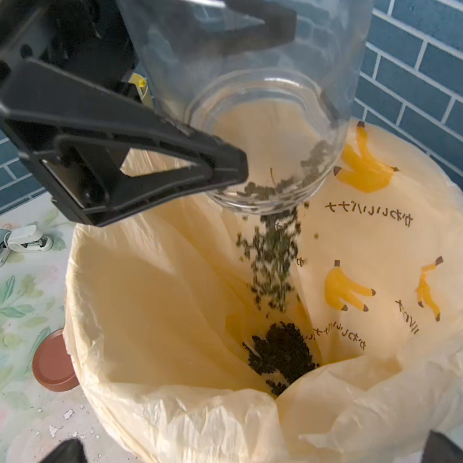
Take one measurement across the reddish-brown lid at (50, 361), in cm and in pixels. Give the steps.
Real size ≈ 7.9 cm
Endpoints: (43, 339), (60, 391)
Size in pixels = √((60 − 43)² + (391 − 339)²) = 55 px
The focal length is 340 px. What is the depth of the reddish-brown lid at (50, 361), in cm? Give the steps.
Distance = focal length × real size / size in pixels = 340 × 7.9 / 55 = 48.8 cm
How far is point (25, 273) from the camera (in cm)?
57.8
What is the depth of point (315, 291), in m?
0.381
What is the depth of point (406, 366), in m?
0.184
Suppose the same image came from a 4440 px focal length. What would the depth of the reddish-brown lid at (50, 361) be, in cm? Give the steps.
Distance = focal length × real size / size in pixels = 4440 × 7.9 / 55 = 637.7 cm
